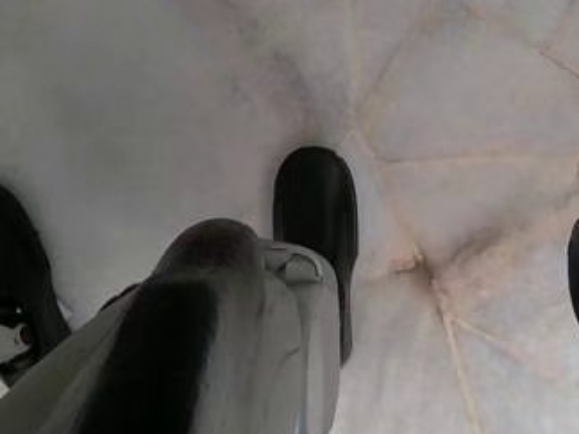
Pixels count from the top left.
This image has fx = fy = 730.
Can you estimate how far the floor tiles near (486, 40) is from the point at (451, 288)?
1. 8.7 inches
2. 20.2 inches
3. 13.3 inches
1
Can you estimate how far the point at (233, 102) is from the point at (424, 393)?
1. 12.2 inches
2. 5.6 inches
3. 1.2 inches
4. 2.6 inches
1
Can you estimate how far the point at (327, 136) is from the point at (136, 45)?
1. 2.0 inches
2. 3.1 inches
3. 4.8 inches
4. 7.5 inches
4
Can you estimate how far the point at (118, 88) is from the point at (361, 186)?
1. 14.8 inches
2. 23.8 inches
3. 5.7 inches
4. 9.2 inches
4
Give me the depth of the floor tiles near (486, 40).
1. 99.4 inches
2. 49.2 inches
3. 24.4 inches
3
